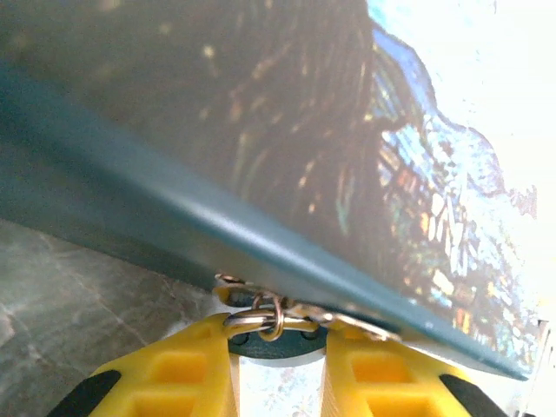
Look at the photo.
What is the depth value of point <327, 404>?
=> 2.6 in
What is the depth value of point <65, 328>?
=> 3.2 in
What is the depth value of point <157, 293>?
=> 3.9 in
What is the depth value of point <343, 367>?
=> 2.6 in
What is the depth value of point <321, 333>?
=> 3.2 in
